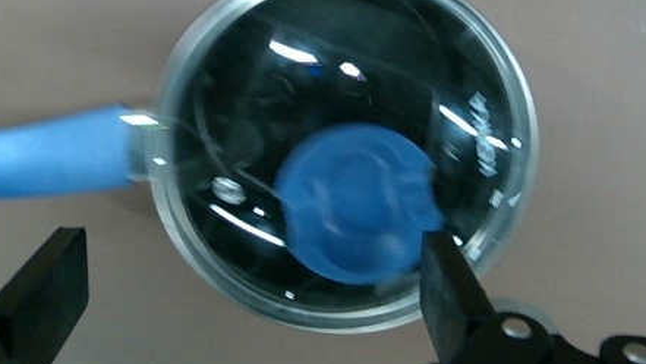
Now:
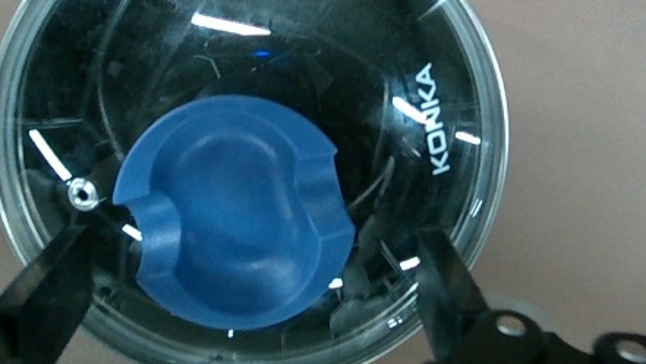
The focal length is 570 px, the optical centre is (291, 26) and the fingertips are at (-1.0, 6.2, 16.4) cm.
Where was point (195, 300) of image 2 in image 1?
[333, 264]
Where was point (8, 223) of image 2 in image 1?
[168, 213]
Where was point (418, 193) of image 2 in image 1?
[472, 185]
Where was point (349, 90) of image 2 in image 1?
[423, 113]
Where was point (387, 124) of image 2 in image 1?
[450, 137]
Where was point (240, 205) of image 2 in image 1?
[359, 199]
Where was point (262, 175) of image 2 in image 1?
[375, 179]
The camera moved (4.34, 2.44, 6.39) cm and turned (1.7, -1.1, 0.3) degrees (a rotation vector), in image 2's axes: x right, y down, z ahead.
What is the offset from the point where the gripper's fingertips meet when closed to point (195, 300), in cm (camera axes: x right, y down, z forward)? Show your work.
Match in image 1: (333, 264)
Lens distortion: small
With the camera's turn undone = (333, 264) rotated by (-1.7, 1.1, -0.3) degrees = (346, 284)
Shift in x = 346 − 195 = 151 px
Pixels from centre = 346 − 291 = 55 px
Depth = (focal length × move right − pixels from centre × move ahead) ÷ shift = (570 × 4.34 − 55 × 6.39) ÷ 151 = (2473.8 − 351.45) ÷ 151 = 2122.35 ÷ 151 = 14.1 cm
Right of the camera = (x − centre x) × depth ÷ focal length = (195 − 291) × 14.1 ÷ 570 = -2.4 cm
Down from the camera = (y − centre y) × depth ÷ focal length = (300 − 26) × 14.1 ÷ 570 = 6.8 cm
From the fingertips = (right, down, depth) − fingertips = (-2.4, 6.8, 14.1) − (-1.0, 6.2, 16.4) = (-1.4, 0.6, -2.3) cm
If I closed now, would that point be between the fingertips? yes
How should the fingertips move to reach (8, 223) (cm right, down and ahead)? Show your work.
Match in image 1: (168, 213)
Lens distortion: small
With the camera's turn undone = (168, 213) rotated by (-1.7, 1.1, -0.3) degrees = (179, 232)
Shift in x = 179 − 8 = 171 px
Pixels from centre = 179 − 291 = -112 px
Depth = (focal length × move right − pixels from centre × move ahead) ÷ shift = (570 × 4.34 − (-112) × 6.39) ÷ 171 = (2473.8 − (-715.68)) ÷ 171 = 3189.48 ÷ 171 = 18.7 cm
Right of the camera = (x − centre x) × depth ÷ focal length = (8 − 291) × 18.7 ÷ 570 = -9.3 cm
Down from the camera = (y − centre y) × depth ÷ focal length = (223 − 26) × 18.7 ÷ 570 = 6.5 cm
From the fingertips = (right, down, depth) − fingertips = (-9.3, 6.5, 18.7) − (-1.0, 6.2, 16.4) = (-8.3, 0.3, 2.3) cm
If I closed now, would that point be between the fingertips? no
